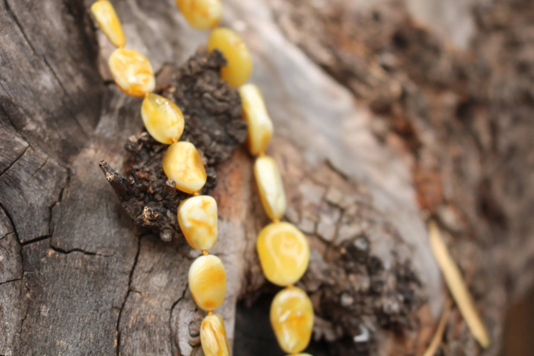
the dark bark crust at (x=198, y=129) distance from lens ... 102 mm.
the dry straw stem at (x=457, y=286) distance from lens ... 125 mm.
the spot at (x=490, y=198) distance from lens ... 167 mm.
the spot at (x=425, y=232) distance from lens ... 128 mm.
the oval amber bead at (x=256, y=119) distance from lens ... 109 mm.
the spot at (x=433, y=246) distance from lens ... 126 mm.
